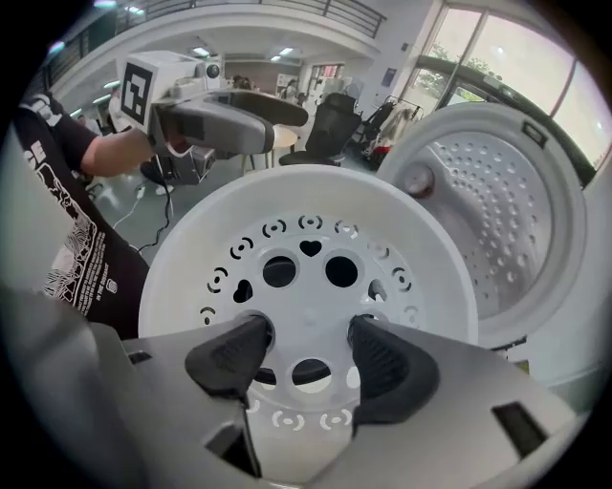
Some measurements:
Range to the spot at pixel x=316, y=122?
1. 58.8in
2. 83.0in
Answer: 1
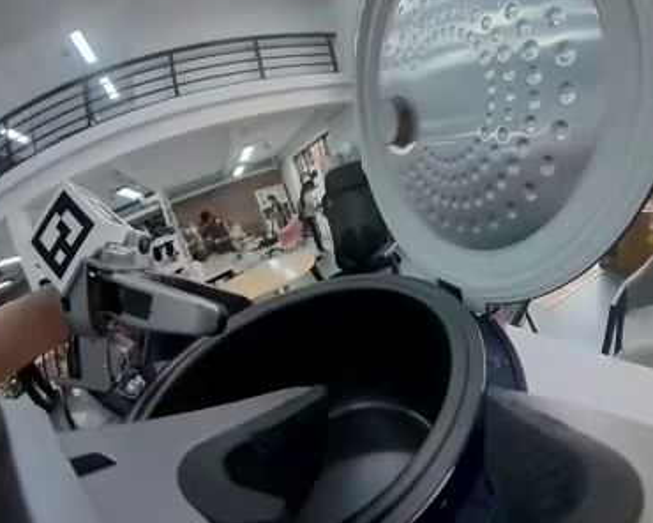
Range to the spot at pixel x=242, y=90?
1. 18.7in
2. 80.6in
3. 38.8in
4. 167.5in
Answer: 4
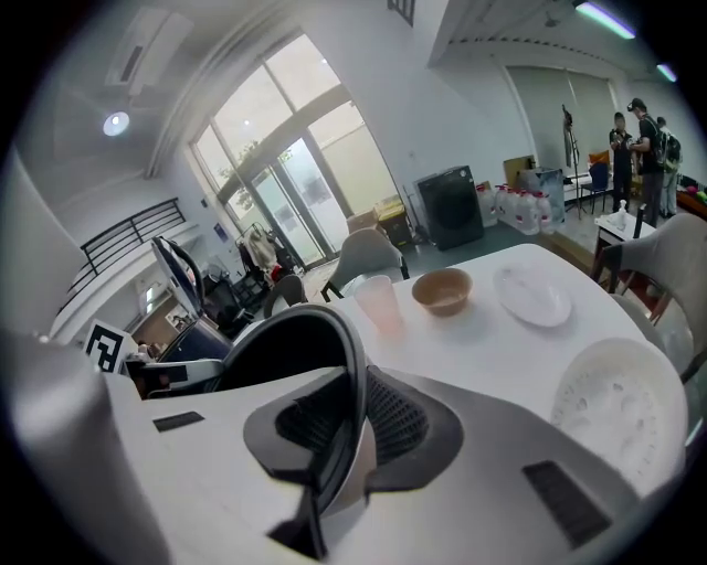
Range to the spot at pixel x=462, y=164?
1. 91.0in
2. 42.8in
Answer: 1
